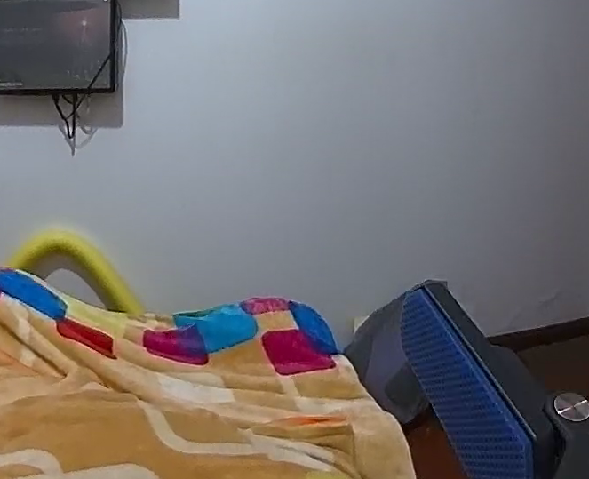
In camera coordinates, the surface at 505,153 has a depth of 1.8 metres.
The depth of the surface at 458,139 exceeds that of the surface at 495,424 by 1.7 metres.
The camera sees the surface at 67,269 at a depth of 1.6 metres.
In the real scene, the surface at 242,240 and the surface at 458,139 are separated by 0.8 metres, point to point.
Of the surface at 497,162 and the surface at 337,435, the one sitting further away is the surface at 497,162.
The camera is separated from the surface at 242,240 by 1.7 metres.
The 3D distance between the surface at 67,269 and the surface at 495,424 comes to 1.7 metres.
